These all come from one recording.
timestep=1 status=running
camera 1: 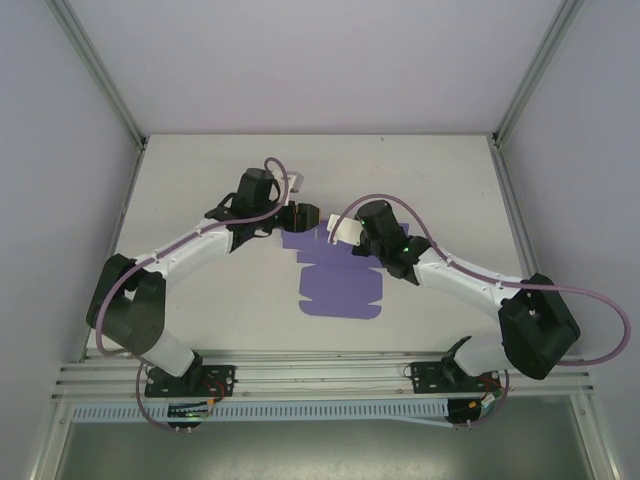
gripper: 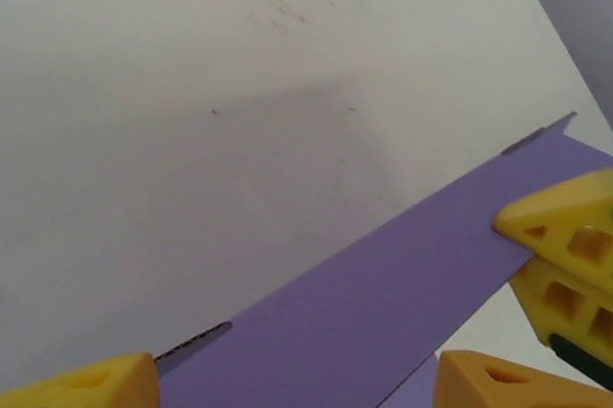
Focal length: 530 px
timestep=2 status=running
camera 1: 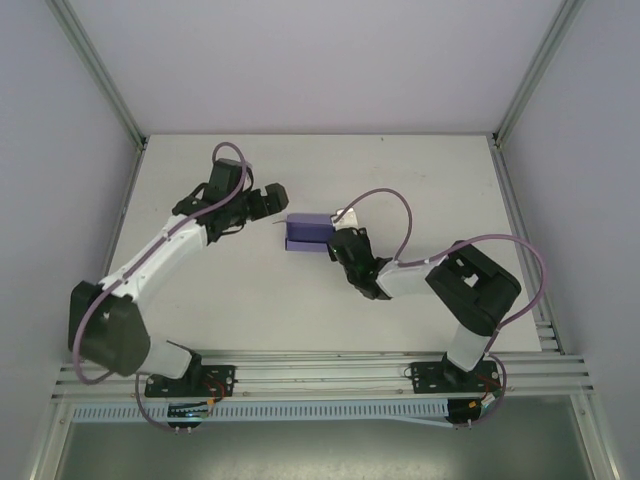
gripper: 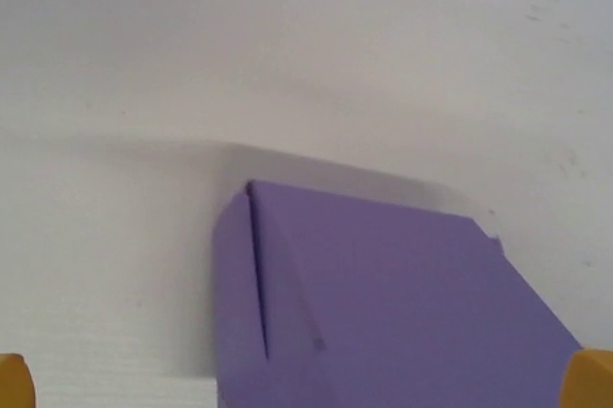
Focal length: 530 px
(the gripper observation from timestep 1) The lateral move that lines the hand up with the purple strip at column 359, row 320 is 1.5 cm right.
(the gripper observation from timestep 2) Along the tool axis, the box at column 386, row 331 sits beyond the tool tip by 9.5 cm.
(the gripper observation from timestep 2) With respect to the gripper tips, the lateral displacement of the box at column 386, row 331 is 3.6 cm right.
